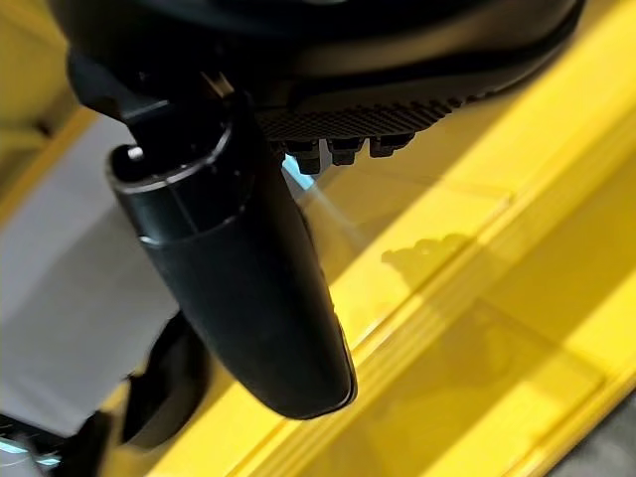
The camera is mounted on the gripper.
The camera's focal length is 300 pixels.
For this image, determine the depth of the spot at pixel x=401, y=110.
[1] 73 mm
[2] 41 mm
[1] 73 mm
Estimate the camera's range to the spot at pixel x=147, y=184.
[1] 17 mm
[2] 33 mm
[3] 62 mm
[3] 62 mm
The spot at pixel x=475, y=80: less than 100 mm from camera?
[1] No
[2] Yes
[2] Yes
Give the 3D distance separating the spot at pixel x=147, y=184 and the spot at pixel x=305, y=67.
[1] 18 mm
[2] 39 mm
[2] 39 mm
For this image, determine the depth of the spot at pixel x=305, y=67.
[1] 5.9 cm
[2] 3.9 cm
[1] 5.9 cm
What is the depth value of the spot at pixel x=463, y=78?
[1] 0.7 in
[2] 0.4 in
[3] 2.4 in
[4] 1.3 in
[3] 2.4 in
